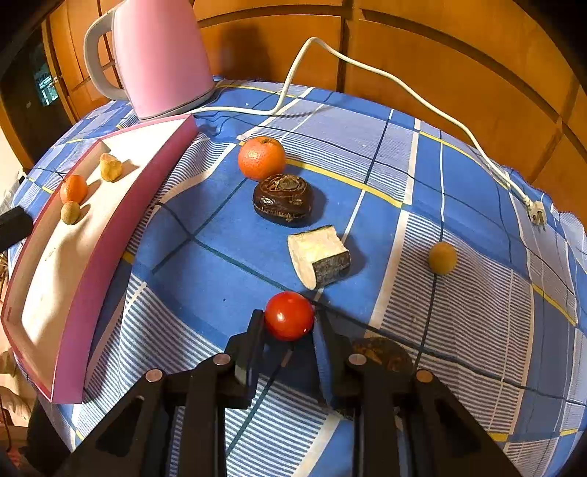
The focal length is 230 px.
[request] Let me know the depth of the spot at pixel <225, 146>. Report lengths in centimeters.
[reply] 20 centimeters
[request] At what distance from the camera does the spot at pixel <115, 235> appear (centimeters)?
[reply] 13 centimeters
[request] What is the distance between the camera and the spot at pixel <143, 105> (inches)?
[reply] 9 inches
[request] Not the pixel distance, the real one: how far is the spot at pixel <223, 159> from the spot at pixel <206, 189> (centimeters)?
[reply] 4 centimeters
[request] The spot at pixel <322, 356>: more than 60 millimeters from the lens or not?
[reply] yep
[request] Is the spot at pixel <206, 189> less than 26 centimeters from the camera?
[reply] yep
